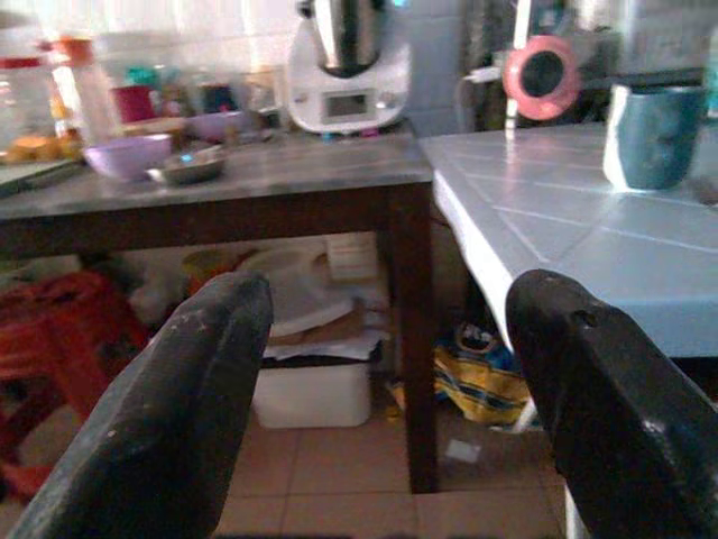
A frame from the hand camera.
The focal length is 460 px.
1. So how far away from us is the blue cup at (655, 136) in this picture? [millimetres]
Depth: 406 mm.
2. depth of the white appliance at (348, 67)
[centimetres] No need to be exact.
Somewhere near 98 cm.
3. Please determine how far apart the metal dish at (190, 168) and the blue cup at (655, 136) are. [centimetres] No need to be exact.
Straight line: 62 cm.
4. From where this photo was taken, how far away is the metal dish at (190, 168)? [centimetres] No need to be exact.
The metal dish at (190, 168) sits about 71 cm away.
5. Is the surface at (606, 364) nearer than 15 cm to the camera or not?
yes
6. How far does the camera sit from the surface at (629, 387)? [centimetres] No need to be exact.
Its depth is about 6 cm.
